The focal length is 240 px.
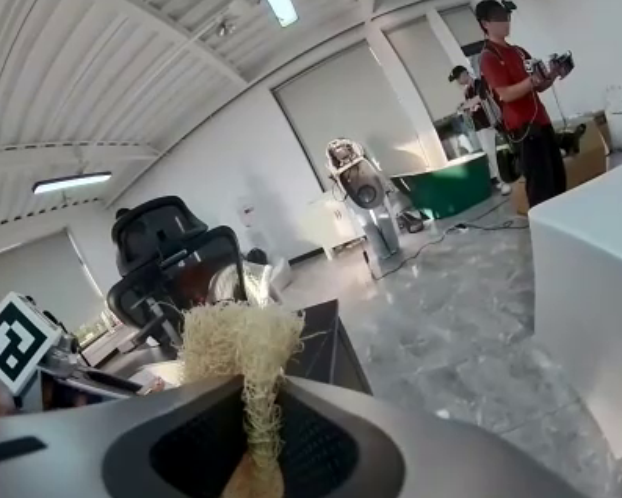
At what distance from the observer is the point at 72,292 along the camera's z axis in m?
2.914

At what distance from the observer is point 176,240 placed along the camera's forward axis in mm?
678

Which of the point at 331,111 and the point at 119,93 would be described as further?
the point at 331,111

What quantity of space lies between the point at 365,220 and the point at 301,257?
4.941 feet

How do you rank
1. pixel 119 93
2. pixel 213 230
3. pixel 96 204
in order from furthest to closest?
pixel 96 204 → pixel 119 93 → pixel 213 230

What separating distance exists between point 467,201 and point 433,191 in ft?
1.436

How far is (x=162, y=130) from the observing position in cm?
308.2

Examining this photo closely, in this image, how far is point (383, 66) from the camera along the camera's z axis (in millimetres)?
2817

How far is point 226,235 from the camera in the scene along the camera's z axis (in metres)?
0.839

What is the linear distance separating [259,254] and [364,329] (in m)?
2.080

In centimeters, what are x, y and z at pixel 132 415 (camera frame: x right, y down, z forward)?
(-5.5, 5.4, 5.2)

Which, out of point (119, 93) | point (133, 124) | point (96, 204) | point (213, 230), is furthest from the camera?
point (96, 204)

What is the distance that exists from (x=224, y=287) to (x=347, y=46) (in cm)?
364.4

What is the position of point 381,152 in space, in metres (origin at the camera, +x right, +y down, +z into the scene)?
(1.005, -1.335, 3.222)

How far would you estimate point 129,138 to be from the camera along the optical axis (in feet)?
8.747

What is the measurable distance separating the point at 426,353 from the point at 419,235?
170.7cm

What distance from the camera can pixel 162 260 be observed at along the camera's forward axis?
64.2 cm

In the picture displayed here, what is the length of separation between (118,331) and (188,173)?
124.67 inches

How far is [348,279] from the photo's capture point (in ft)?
7.729

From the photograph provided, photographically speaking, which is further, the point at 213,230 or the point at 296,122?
the point at 296,122

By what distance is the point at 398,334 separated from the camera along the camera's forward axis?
1369 millimetres

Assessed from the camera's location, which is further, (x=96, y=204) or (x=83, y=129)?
(x=96, y=204)

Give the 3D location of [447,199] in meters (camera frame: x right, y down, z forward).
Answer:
(1.551, -0.558, 2.575)
